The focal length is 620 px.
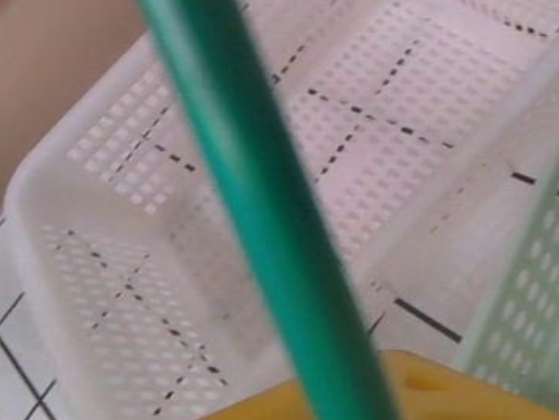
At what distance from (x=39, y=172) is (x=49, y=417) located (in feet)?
0.578

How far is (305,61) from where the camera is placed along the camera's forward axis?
48.4cm

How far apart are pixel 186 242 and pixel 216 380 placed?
4.74 inches

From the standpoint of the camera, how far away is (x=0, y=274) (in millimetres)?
586

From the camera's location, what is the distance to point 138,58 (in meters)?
0.428

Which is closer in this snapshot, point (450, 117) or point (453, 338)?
point (453, 338)

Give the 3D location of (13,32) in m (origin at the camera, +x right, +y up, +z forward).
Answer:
(-0.264, 0.179, 0.642)

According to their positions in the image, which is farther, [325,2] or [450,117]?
[325,2]

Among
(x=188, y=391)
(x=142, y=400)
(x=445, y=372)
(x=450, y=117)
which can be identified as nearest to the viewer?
(x=445, y=372)

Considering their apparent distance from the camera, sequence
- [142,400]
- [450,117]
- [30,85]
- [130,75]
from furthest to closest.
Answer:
1. [30,85]
2. [130,75]
3. [450,117]
4. [142,400]

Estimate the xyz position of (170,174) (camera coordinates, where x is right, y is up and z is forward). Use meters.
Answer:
(-0.081, 0.028, 0.487)

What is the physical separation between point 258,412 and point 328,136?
0.377 metres

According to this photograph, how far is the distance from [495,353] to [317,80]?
0.278 metres

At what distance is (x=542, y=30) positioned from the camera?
35.5 cm

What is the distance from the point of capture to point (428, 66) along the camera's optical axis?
41.9cm

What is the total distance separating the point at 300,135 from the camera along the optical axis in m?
0.458

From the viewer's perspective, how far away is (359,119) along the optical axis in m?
0.433

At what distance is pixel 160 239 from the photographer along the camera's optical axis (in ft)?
1.571

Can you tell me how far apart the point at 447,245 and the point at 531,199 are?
106mm

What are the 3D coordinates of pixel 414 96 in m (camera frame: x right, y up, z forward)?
(0.093, 0.079, 0.415)

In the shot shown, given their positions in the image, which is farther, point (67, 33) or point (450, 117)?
point (67, 33)

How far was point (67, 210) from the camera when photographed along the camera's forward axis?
0.442 meters

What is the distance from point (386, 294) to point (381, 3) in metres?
0.252
